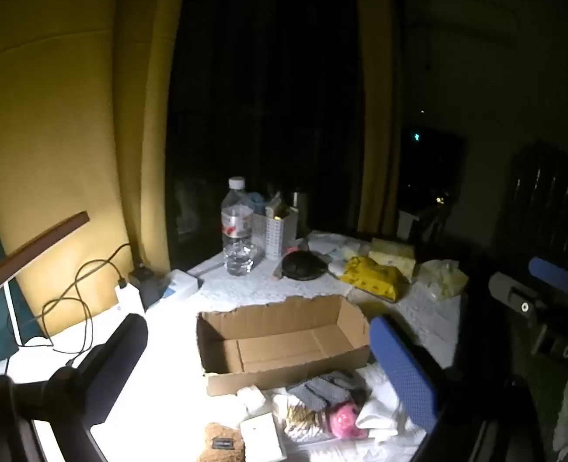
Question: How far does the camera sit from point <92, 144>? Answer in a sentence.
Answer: It's roughly 28.6 cm from the lens.

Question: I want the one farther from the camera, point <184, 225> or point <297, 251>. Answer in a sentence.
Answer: Point <184, 225> is more distant.

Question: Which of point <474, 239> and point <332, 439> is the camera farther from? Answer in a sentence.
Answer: Point <474, 239> lies farther out.

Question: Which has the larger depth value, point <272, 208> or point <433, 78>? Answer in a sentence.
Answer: Point <433, 78> is the more distant one.

